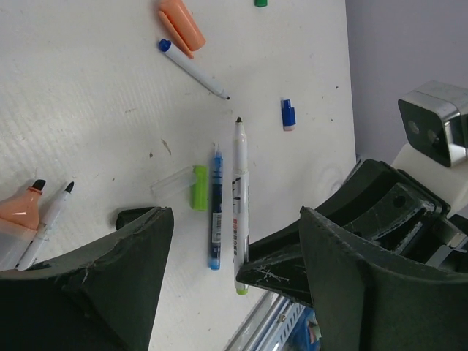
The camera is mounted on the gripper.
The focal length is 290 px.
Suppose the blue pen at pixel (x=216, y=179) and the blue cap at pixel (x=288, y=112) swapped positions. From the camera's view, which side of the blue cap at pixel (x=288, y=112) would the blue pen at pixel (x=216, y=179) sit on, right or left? right
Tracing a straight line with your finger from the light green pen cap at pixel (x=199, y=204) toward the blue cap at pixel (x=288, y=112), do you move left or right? right
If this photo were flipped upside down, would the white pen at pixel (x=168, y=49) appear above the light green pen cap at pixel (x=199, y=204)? no
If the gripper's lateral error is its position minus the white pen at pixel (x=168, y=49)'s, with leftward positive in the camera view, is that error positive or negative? negative
